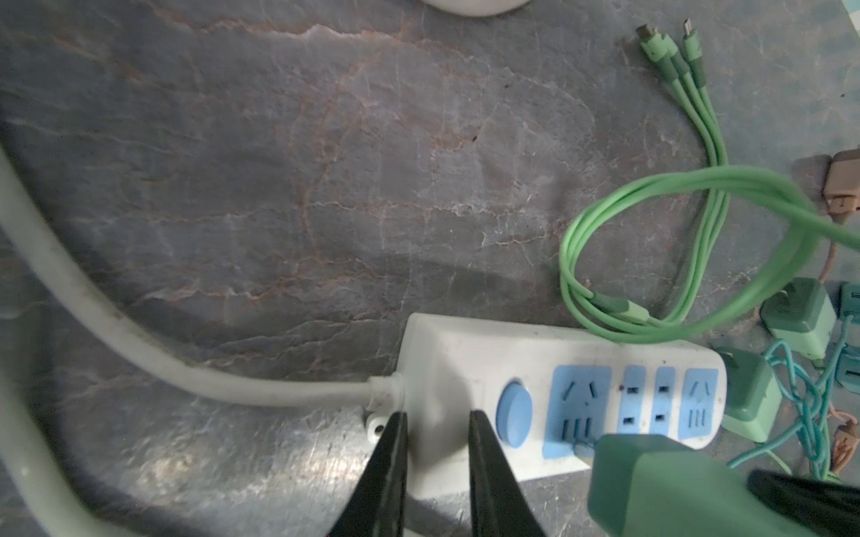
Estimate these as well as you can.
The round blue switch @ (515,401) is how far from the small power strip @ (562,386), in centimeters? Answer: about 2.6 centimeters
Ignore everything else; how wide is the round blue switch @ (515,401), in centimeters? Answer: about 1.3 centimeters
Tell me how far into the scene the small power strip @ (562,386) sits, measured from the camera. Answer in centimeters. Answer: about 11.7 centimeters
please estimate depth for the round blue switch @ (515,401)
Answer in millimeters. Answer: about 103 millimeters
